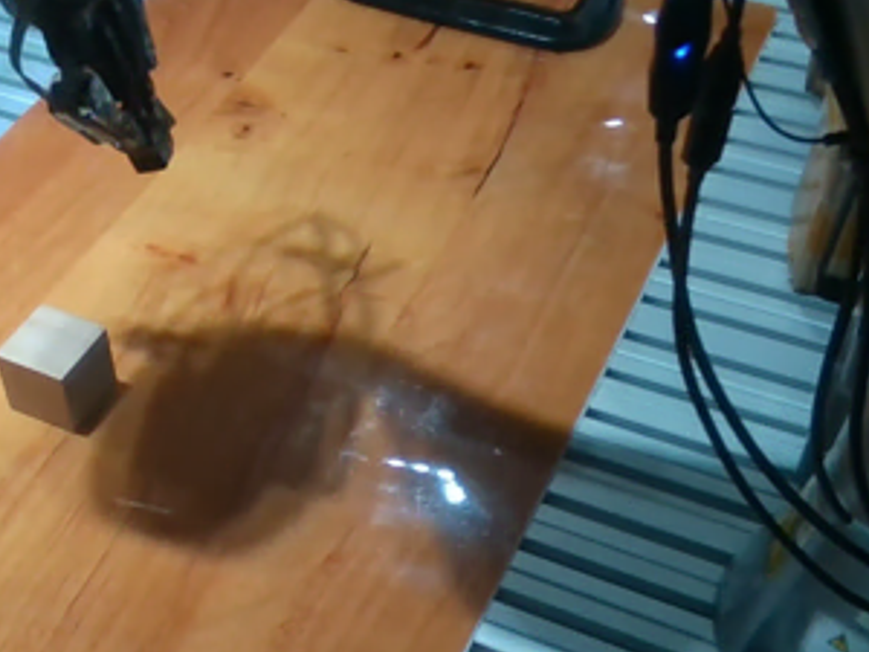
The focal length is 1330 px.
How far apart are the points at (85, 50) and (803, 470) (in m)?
0.464
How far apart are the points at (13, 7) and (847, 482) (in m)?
0.518
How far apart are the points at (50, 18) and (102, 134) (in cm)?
8.2
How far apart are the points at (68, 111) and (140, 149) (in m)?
0.078
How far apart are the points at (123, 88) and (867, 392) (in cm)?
45.2
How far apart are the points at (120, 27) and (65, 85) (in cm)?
6.2
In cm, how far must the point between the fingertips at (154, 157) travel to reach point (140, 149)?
3.0
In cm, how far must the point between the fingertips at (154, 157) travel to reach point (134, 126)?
4.1
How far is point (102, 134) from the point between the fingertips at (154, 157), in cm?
6.1
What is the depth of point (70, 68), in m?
0.757
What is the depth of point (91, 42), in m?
0.767
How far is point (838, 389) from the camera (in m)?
0.715
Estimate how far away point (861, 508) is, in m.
0.682
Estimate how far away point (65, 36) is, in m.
0.747
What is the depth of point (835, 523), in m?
0.696
